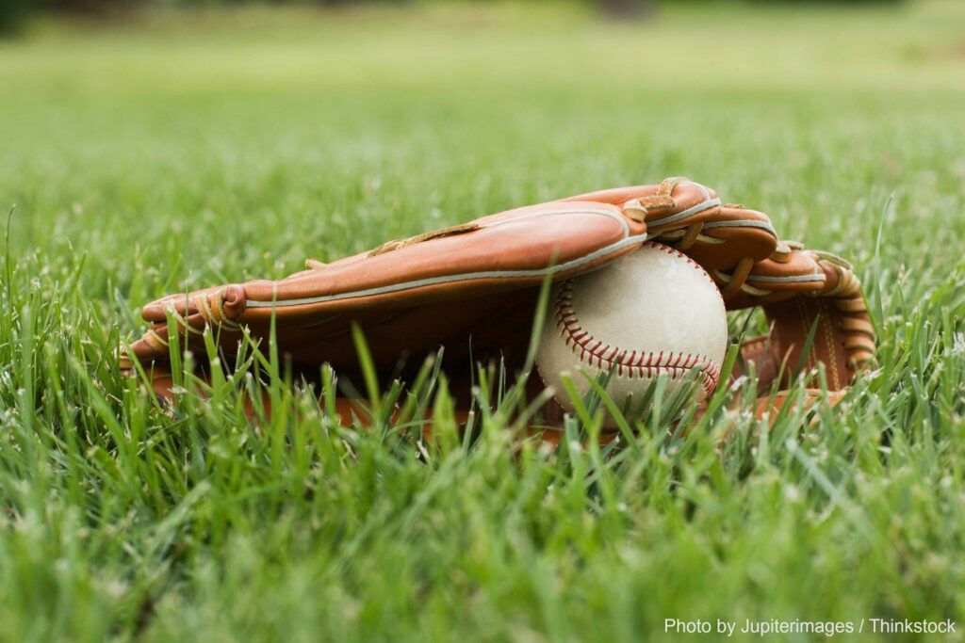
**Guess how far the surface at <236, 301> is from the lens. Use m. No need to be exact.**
0.59 metres

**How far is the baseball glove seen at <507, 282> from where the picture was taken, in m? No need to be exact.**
0.56 metres

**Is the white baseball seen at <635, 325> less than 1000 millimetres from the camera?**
yes

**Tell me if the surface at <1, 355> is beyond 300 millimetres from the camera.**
yes

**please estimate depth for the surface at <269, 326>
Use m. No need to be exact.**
0.61 metres

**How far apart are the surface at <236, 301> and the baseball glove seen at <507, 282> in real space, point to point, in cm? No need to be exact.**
11 centimetres

